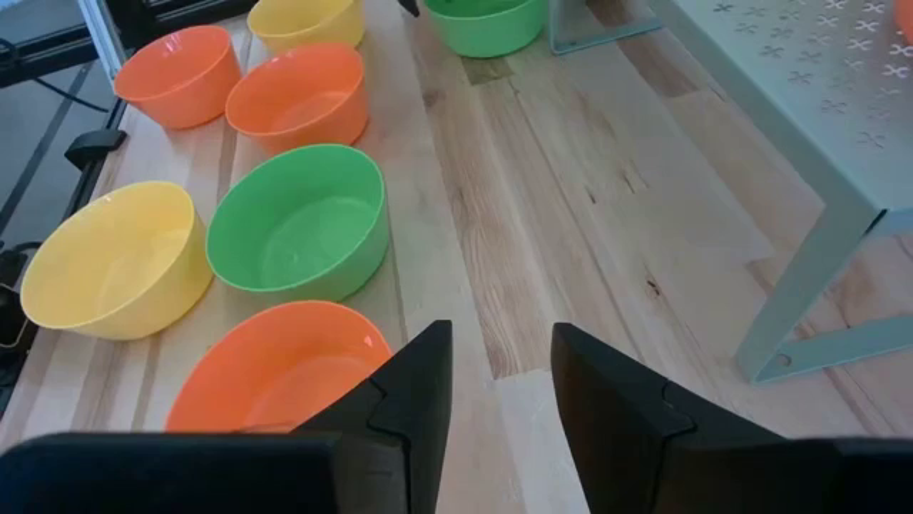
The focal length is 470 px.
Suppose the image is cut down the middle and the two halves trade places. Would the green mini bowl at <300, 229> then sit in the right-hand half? yes
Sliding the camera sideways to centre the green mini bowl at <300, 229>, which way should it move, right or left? left
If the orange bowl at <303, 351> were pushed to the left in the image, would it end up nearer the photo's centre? no
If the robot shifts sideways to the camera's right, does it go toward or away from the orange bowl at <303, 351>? away from
